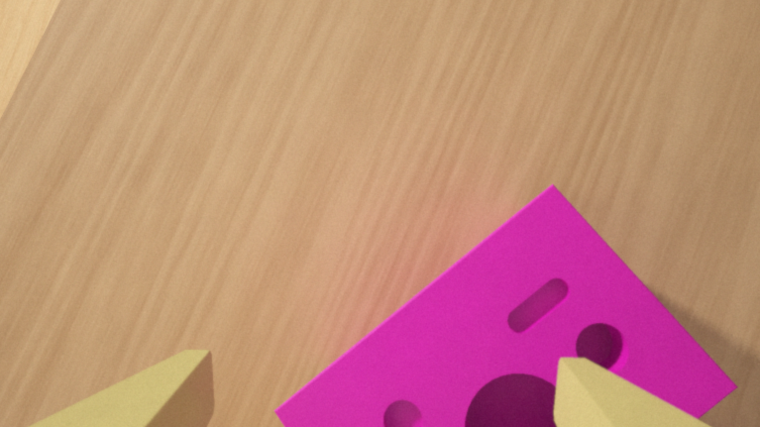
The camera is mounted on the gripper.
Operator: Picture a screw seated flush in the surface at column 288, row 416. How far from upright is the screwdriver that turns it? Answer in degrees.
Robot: Around 0 deg.
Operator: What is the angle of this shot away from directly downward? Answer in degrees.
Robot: Around 11 deg.
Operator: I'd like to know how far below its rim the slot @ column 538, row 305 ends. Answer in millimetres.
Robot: Around 4 millimetres.
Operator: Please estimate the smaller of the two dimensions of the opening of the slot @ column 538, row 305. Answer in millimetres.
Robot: Around 7 millimetres.
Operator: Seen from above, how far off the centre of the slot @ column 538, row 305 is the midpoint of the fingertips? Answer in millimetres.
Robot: Around 41 millimetres.
